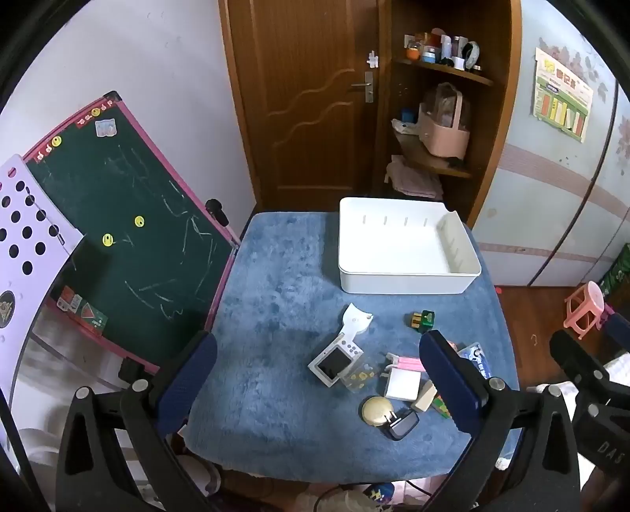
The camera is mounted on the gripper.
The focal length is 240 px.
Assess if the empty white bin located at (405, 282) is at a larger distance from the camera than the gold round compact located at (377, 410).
Yep.
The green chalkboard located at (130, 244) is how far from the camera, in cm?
43.8 cm.
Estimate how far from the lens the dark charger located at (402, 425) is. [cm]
30.7 cm.
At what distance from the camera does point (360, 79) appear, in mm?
1006 mm.
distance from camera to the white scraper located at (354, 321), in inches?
17.6 in.
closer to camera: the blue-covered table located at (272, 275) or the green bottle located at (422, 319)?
The green bottle.
